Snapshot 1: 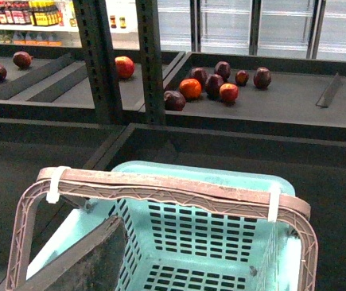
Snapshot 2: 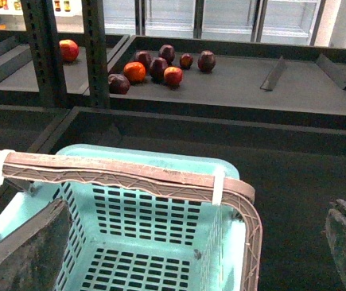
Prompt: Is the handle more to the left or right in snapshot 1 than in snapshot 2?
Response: right

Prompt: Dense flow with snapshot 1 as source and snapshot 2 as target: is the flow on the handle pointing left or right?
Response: left

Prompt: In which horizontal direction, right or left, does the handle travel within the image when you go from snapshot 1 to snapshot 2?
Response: left

